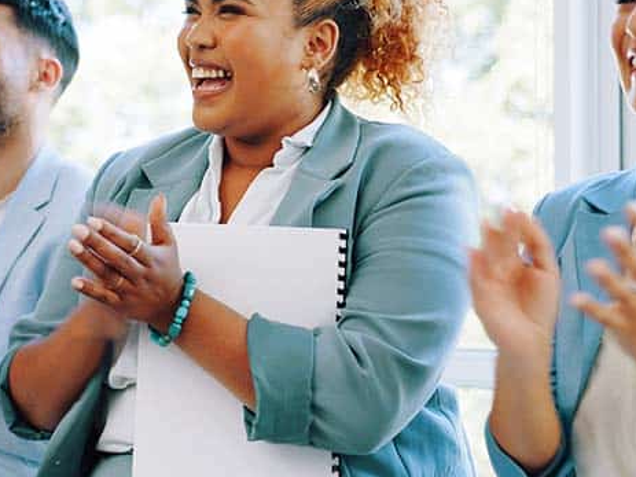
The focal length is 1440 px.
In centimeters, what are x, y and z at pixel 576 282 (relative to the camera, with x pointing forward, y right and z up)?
(178, 31, -5)

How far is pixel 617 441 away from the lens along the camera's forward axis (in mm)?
1700

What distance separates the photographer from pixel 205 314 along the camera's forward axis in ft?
5.66

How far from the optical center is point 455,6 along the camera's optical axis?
2747 millimetres

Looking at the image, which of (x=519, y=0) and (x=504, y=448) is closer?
(x=504, y=448)

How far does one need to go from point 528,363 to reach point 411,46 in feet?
2.20

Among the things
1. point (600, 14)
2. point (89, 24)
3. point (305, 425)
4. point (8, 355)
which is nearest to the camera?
point (305, 425)

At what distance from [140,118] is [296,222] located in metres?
1.54

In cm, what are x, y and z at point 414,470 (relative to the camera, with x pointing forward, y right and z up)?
(186, 12, -30)

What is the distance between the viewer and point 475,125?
9.08 ft

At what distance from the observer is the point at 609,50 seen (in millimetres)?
2590

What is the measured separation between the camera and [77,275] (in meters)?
2.08

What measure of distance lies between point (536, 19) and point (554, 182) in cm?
30

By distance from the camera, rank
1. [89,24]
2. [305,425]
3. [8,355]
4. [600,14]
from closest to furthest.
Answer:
[305,425] < [8,355] < [600,14] < [89,24]

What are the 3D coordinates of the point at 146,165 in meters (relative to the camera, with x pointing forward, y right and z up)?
(2.09, -0.25, 0.11)

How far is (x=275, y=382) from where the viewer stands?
66.5 inches

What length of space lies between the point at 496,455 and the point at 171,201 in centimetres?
59

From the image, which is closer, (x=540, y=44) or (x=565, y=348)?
(x=565, y=348)

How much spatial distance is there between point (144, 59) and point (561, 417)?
1.85 meters

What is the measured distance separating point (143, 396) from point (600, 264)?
2.27 feet

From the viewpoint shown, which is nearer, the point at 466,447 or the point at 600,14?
the point at 466,447

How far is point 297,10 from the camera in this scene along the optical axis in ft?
6.57

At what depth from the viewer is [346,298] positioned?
1824 millimetres
